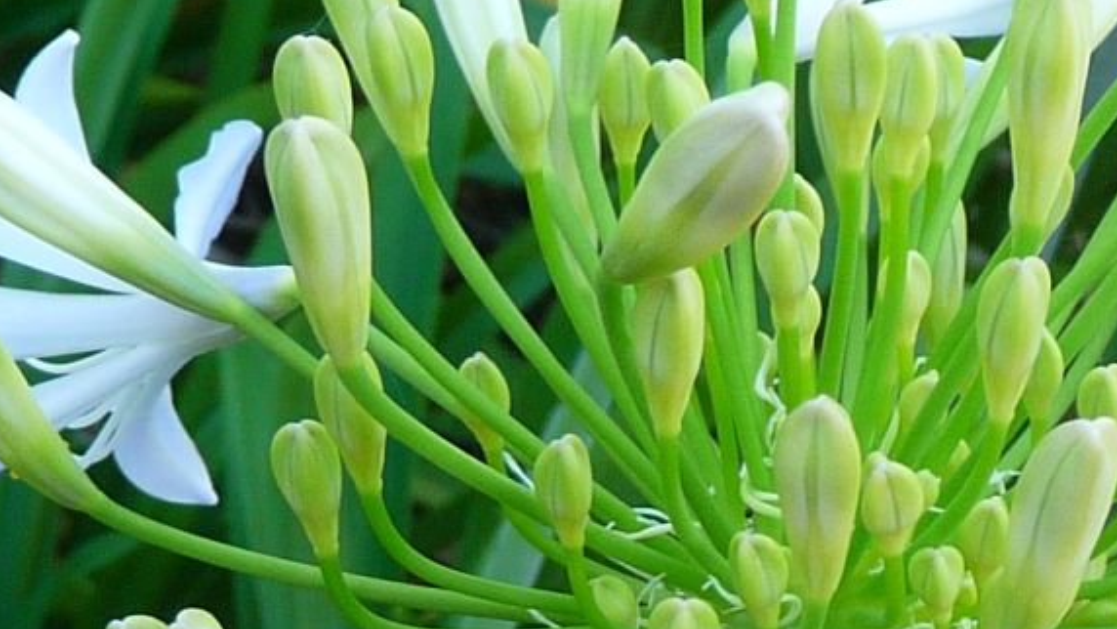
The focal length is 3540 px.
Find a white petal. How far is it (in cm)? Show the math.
Location: (213, 186)
Opposite edges: (186, 247), (245, 120)
Span in the image = sqrt((245 - 186)^2 + (247 - 120)^2) = 140 px
Physical span: about 1.2 cm
Depth = focal length * physical span / span in the image = 3540 * 1.2 / 140 = 30.3 cm
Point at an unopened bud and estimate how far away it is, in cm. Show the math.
Location: (702, 186)
Opposite edges: (614, 280), (786, 96)
Span in the image = sqrt((786 - 614)^2 + (280 - 96)^2) = 252 px
Physical span: about 1.7 cm
Depth = focal length * physical span / span in the image = 3540 * 1.7 / 252 = 23.9 cm
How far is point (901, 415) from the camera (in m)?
0.28
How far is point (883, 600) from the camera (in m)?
0.27
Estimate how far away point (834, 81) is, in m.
0.27
